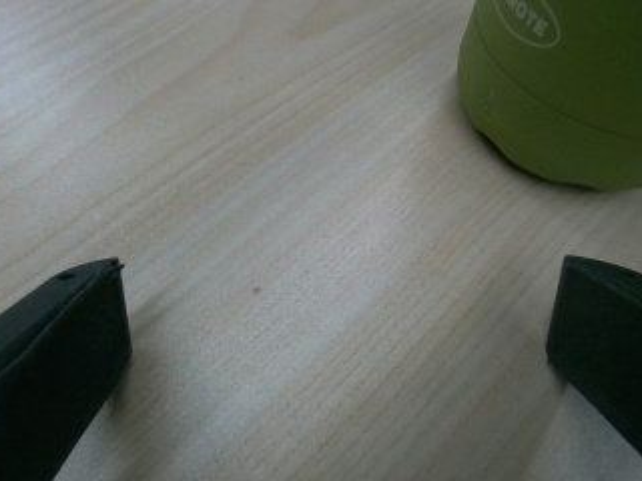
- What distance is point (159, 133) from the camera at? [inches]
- 4.9 in
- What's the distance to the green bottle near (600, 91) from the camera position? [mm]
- 90 mm
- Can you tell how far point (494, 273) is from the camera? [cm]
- 10.8 cm
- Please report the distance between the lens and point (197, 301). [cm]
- 10.1 cm
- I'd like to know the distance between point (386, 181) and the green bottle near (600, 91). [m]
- 0.051 m
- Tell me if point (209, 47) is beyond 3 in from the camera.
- Yes
